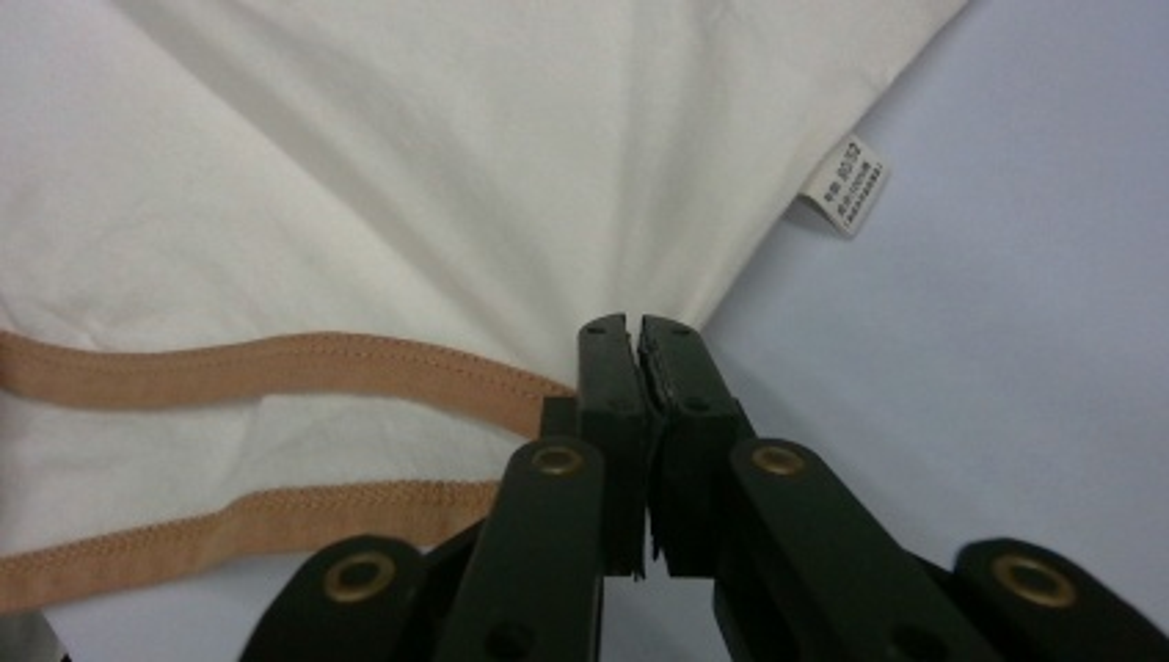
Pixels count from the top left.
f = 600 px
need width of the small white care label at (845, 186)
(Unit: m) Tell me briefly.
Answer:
Best guess: 0.014 meters.
